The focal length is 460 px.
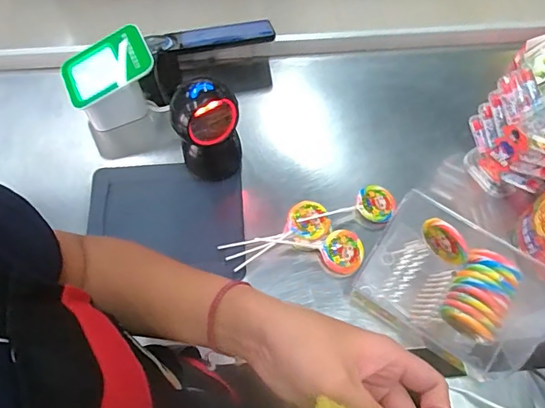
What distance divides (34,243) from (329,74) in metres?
0.648

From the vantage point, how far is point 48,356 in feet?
0.774

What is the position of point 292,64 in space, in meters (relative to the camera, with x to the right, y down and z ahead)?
(0.037, -0.257, 0.836)

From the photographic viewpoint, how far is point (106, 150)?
2.513ft

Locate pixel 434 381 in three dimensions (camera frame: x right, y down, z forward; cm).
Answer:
(10.2, 11.3, 28.7)

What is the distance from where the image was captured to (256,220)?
67.8cm

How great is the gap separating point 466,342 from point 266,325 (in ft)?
1.332

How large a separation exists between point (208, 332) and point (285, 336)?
0.247 ft

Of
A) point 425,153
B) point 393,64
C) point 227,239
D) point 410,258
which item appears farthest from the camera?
point 393,64

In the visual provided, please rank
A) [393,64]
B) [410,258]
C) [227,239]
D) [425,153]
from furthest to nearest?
[393,64] > [425,153] > [227,239] > [410,258]

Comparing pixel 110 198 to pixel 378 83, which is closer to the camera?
pixel 110 198

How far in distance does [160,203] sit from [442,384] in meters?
0.500

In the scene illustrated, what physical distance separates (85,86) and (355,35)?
1.567 ft

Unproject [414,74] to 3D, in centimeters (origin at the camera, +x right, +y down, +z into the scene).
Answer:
(25.6, -23.3, 81.7)

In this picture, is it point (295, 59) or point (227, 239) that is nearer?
point (227, 239)

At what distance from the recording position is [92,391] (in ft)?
0.806

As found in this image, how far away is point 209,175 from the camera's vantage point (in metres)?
0.712

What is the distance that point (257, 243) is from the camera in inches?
26.09

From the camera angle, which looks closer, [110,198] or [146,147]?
[110,198]

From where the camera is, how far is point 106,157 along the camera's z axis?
767 mm

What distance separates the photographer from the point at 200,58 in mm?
820

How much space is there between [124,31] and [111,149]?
0.189 m

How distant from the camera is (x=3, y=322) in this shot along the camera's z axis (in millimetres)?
224
